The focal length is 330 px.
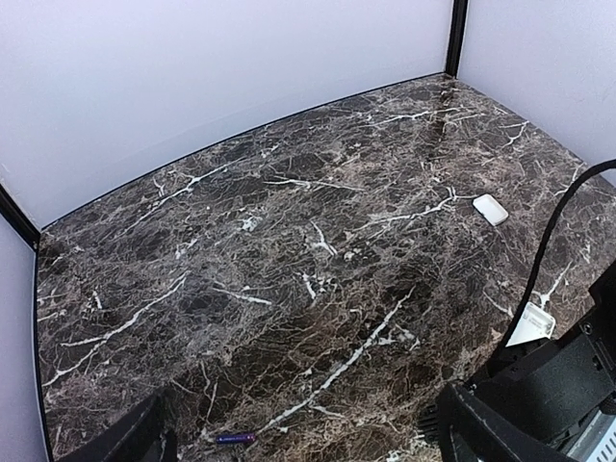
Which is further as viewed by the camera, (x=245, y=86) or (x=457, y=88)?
(x=457, y=88)

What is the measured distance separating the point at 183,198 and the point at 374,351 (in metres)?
0.400

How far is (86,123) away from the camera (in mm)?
501

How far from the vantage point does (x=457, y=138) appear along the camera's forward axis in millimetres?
605

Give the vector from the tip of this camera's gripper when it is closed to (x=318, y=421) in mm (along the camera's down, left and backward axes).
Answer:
(147, -17, -220)

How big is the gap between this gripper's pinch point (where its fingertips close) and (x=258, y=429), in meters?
0.273

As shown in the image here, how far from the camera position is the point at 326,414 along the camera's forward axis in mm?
316

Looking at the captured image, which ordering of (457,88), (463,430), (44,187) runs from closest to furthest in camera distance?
(463,430) < (44,187) < (457,88)

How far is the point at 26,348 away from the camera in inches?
15.53

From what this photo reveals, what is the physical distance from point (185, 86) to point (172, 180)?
18.3cm

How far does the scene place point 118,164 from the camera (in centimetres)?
58.9

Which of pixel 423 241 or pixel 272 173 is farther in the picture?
pixel 272 173

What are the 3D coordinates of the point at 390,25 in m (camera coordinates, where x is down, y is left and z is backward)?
(-0.505, -0.221, -0.678)

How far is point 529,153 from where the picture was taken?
1.851 ft

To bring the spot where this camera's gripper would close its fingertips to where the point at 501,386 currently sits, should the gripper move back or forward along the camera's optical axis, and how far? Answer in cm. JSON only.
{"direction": "forward", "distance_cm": 4.4}

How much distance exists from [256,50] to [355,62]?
0.838 feet

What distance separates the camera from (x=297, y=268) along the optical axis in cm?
44.2

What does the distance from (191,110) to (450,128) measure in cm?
53.8

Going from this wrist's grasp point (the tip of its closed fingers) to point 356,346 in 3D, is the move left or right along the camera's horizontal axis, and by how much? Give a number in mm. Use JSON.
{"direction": "right", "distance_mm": 63}

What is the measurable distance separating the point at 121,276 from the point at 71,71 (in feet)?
1.201

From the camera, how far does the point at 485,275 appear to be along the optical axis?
0.403 m

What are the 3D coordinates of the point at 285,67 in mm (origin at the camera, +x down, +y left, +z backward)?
(-346, 30, -638)

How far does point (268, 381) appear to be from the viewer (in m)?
0.345

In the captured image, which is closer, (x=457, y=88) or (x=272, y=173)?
(x=272, y=173)

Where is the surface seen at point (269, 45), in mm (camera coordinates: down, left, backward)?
(-373, 61, -587)

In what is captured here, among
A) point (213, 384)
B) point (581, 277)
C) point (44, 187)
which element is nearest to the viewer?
point (213, 384)

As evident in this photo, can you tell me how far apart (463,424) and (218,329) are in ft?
1.176
